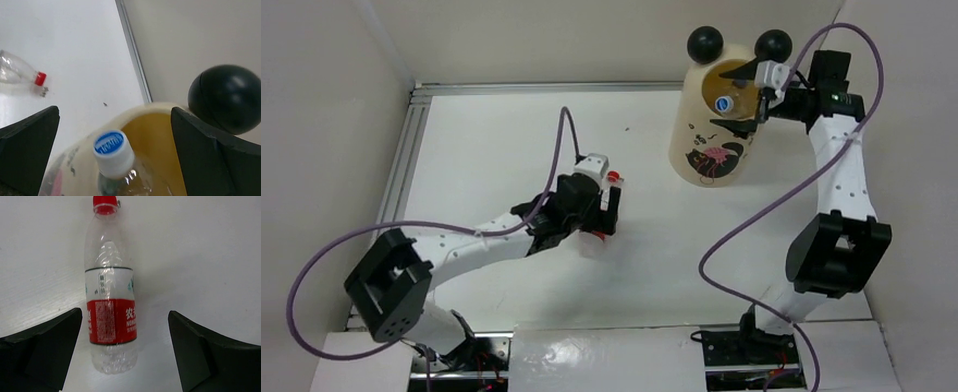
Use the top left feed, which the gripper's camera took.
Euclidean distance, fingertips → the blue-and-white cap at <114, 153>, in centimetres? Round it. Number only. 3
